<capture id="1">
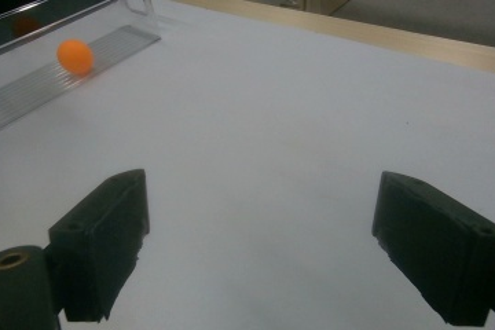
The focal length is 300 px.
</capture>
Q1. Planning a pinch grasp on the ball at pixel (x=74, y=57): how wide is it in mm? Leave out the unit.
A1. 38

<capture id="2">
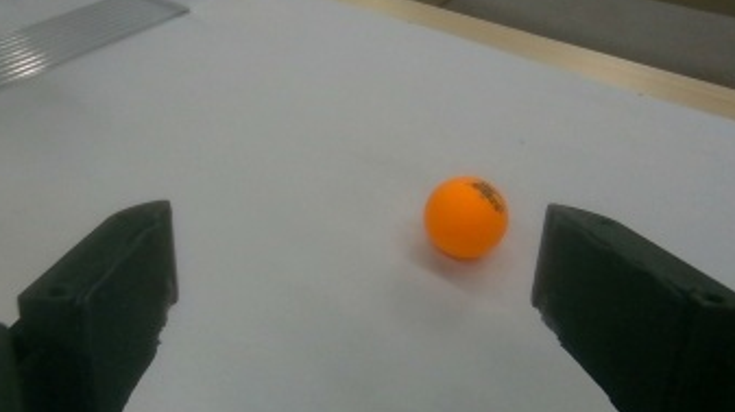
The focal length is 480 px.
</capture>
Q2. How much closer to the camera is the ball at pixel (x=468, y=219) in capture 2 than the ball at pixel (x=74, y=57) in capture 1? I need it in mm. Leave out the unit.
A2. 134

